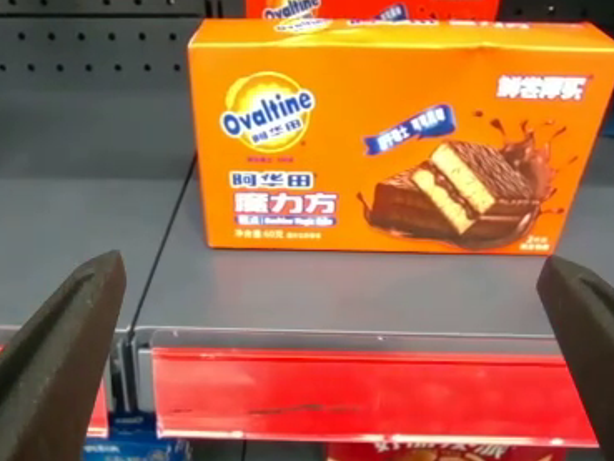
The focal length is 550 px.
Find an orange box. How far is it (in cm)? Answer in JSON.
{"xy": [396, 132], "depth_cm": 23.9}
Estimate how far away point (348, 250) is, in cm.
27.9
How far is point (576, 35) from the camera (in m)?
0.23
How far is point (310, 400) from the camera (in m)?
0.24
